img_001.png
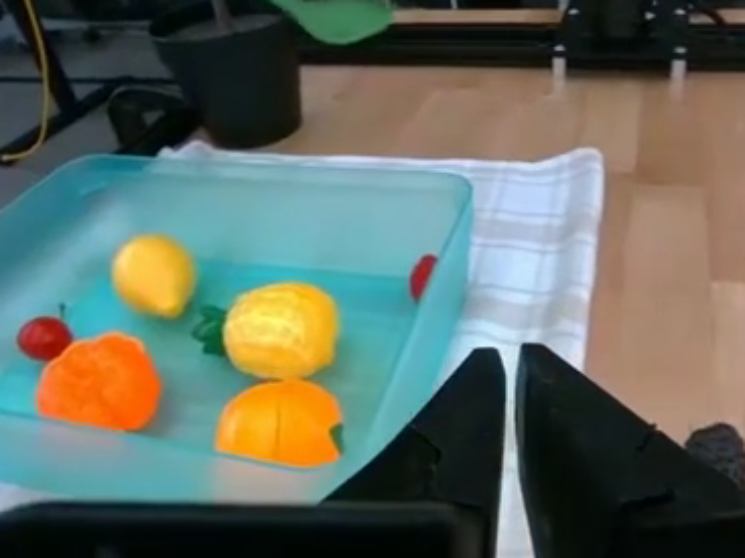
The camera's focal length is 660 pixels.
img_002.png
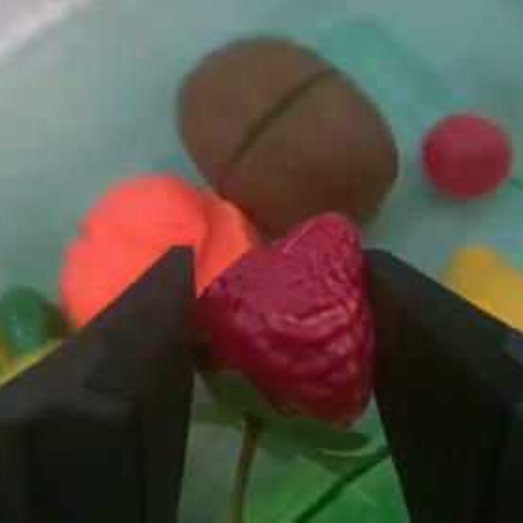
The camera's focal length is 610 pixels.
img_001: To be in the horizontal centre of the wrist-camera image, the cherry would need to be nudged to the right.
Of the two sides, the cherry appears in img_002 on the right.
